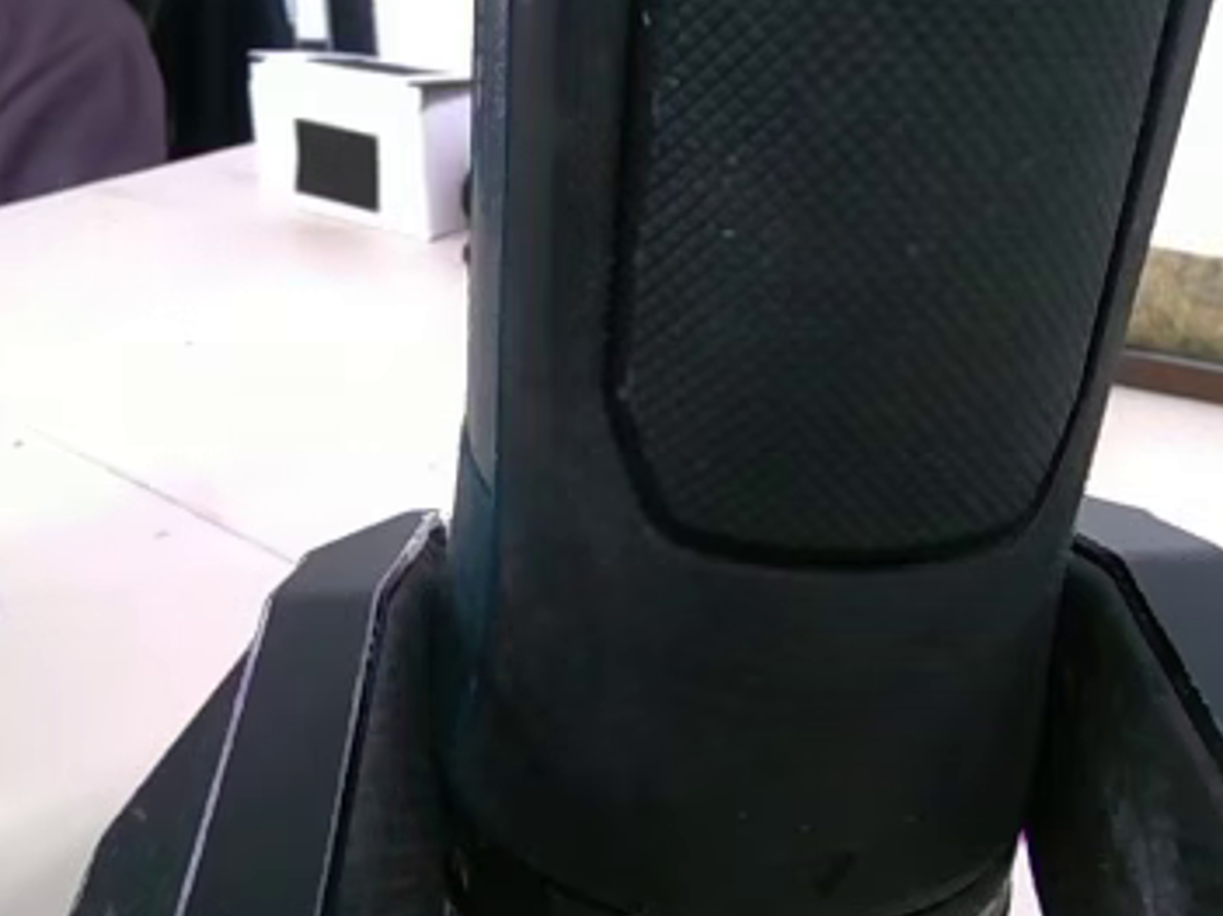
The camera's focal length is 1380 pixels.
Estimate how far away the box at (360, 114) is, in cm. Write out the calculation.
True size ≈ 7.6 cm
Edge pixels: (354, 217), (364, 57)
Apparent size = √((364 - 354)² + (217 - 57)²) = 160 px
Depth = focal length × true size / apparent size = 1380 × 7.6 / 160 = 65.5 cm
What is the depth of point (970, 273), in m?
0.063
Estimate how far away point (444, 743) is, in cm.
8.4
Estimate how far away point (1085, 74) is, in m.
0.061
